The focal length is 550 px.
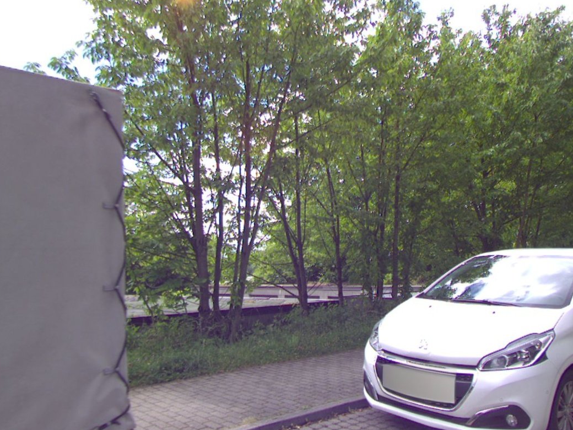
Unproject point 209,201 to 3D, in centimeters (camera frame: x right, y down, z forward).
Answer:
(-141, -23, 1000)

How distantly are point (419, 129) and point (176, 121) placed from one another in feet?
17.8

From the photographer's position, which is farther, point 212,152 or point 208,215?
point 212,152

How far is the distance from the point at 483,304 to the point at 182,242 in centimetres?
509

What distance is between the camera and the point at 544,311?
4.26 metres

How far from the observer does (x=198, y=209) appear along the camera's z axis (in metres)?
9.71

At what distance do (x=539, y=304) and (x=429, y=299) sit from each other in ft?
3.11

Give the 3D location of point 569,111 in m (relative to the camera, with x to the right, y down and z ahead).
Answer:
(6.20, -2.17, 12.36)

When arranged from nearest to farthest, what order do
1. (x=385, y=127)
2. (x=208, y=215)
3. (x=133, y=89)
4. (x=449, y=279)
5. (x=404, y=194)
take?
(x=133, y=89) → (x=449, y=279) → (x=208, y=215) → (x=385, y=127) → (x=404, y=194)

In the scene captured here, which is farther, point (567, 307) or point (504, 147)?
point (504, 147)

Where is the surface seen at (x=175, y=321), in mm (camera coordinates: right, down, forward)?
(-2013, 1868, 9782)

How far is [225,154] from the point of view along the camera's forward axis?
1090 cm

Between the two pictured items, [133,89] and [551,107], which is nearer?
[133,89]

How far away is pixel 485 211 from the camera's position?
14760mm

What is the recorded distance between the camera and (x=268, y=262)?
1116cm

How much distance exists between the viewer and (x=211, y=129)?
9.82m

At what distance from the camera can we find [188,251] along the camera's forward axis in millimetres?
9550

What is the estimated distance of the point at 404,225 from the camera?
1182cm

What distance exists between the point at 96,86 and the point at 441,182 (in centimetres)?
1090

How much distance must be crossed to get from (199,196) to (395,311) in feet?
19.2

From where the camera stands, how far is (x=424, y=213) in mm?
12039

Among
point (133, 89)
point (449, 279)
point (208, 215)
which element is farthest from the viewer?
point (208, 215)

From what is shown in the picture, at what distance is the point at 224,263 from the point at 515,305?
7.06 metres
